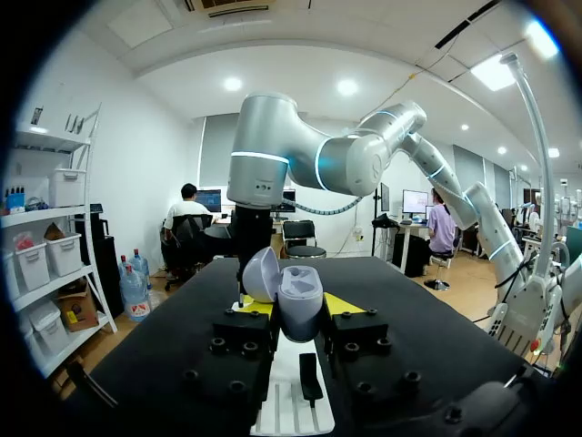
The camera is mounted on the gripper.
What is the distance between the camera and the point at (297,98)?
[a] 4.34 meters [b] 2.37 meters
b
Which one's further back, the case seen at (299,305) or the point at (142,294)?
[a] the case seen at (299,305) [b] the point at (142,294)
b
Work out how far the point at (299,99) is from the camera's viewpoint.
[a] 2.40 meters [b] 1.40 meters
a
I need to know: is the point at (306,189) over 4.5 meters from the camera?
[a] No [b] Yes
a
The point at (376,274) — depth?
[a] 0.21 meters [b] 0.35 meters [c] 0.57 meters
c
